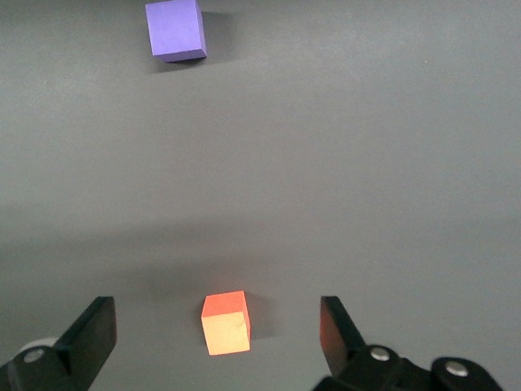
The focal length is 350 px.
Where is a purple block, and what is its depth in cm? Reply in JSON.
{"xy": [175, 29], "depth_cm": 42.1}
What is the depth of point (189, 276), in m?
0.55
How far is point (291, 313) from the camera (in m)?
0.55
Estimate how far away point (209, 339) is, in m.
0.50
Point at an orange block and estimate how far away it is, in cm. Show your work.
Pixel: (226, 323)
Endpoints: (221, 293), (230, 353)
Size in pixels = sqrt((230 - 221)**2 + (353 - 293)**2) = 61 px
Physical size ~ 8.6 cm
Depth = focal length * physical size / size in pixels = 350 * 8.6 / 61 = 49.3 cm
